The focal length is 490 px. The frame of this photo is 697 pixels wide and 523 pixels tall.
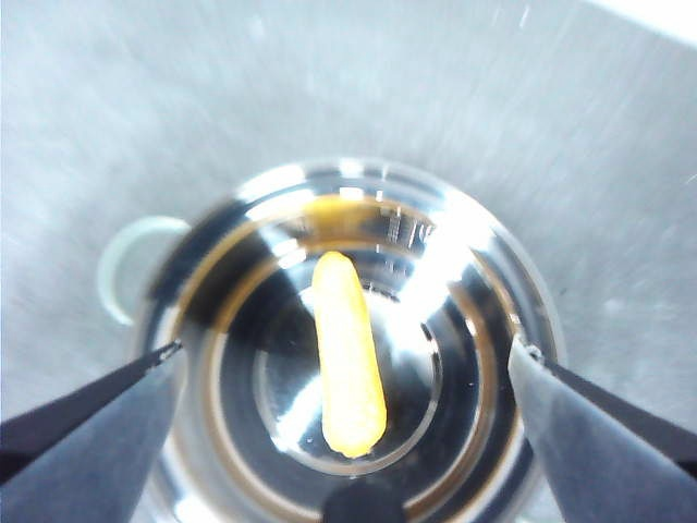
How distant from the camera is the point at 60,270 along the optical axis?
16.44 inches

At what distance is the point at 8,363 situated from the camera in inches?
15.61

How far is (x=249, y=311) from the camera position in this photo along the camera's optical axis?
13.34 inches

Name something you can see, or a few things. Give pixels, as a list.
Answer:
- yellow corn (349, 354)

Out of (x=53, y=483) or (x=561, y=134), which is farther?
(x=561, y=134)

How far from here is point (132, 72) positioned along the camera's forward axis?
1.544 ft

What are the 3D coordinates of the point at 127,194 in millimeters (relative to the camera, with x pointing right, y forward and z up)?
(-203, 437, 58)

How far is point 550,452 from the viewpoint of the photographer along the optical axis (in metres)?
0.105

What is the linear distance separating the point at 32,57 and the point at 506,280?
0.495 metres

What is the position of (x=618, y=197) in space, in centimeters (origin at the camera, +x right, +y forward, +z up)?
(22.5, 42.6, 5.4)

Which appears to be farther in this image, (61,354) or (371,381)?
(61,354)

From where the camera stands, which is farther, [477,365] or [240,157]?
[240,157]

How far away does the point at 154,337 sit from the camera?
0.883 feet

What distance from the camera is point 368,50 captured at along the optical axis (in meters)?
0.473

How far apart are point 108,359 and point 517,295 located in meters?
0.320

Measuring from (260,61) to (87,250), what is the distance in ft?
0.767

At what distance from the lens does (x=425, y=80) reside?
46.3 cm

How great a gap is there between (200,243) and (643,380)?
345mm
